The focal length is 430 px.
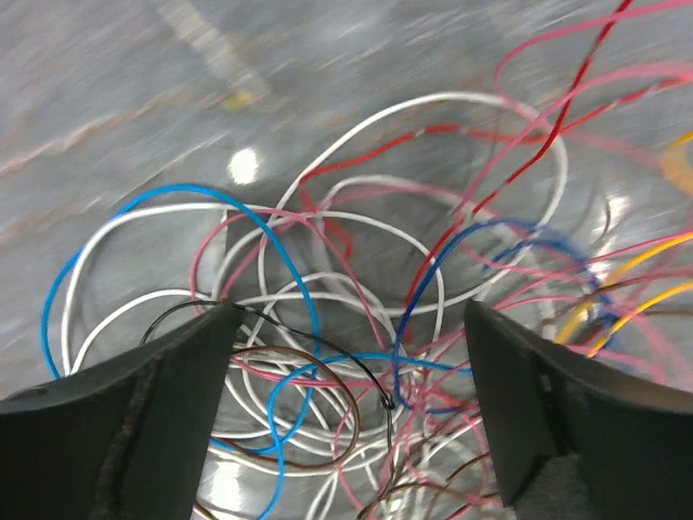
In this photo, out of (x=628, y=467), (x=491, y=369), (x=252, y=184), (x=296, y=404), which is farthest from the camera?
(x=296, y=404)

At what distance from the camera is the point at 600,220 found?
5.73 inches

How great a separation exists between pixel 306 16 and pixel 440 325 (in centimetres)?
11.1

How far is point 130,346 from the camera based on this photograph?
155mm

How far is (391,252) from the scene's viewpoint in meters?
0.147

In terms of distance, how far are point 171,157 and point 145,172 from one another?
10 millimetres

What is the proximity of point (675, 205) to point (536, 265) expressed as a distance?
0.169 ft

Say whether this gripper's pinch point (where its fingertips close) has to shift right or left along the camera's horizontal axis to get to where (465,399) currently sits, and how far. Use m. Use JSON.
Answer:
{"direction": "right", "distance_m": 0.044}

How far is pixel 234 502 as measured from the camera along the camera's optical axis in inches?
6.77

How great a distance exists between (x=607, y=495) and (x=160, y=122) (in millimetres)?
149

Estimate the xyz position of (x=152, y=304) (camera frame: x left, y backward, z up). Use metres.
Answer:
(0.072, -0.151, -0.016)

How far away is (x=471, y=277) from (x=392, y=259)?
0.029 m

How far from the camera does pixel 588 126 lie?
0.454 ft

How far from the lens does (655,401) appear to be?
63 mm

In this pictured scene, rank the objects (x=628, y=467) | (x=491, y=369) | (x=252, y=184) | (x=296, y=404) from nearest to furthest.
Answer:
(x=628, y=467)
(x=491, y=369)
(x=252, y=184)
(x=296, y=404)

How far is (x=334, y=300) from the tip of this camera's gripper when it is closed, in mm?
7

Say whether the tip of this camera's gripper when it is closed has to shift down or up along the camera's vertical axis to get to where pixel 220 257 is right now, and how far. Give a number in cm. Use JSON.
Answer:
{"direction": "up", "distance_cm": 2.0}

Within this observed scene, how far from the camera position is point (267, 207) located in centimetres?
14.3

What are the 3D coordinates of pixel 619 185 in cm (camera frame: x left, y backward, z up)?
(-9.1, -14.3, 2.6)

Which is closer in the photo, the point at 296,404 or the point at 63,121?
the point at 63,121

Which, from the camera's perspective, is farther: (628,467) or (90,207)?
(90,207)

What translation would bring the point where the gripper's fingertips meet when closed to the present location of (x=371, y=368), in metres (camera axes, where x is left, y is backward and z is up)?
(-0.009, -0.008, -0.021)

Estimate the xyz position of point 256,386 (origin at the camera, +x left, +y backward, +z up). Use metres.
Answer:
(0.036, -0.159, -0.047)

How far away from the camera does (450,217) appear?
14.5cm

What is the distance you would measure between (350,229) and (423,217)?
0.083 feet

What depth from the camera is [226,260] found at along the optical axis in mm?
147
